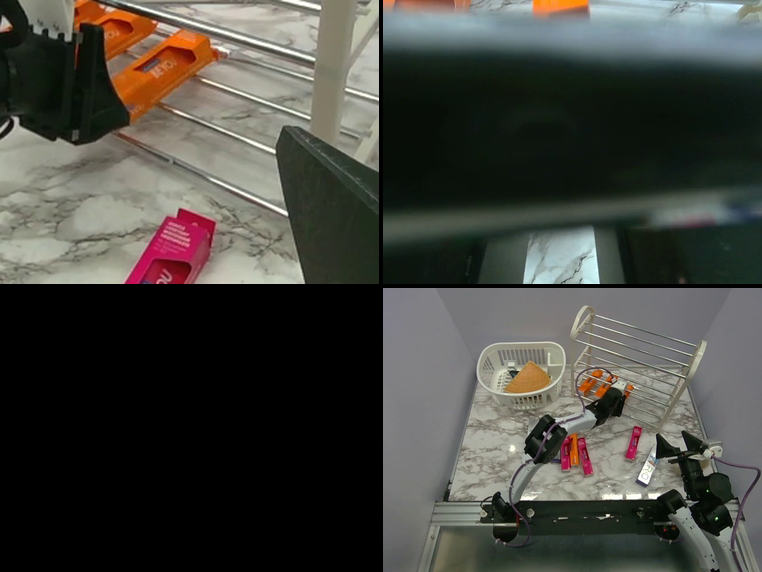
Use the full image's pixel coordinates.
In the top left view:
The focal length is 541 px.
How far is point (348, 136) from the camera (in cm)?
53.6
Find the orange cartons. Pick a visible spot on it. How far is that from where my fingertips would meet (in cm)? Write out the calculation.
Where the fingertips would meet: pixel (121, 140), depth ≈ 14.9 cm
Orange cartons: pixel (161, 70), depth ≈ 56.1 cm
Ahead = object depth - fingertip depth = 56.1 - 14.9 = 41.2 cm
Right of the fingertips ≈ 2.4 cm
Down from the fingertips ≈ -1.8 cm
Distance = √(ahead² + right² + down²) = √(41.2² + 2.4² + (-1.8)²) = 41.3 cm
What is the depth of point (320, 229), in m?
0.11
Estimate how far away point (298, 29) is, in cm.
69.4
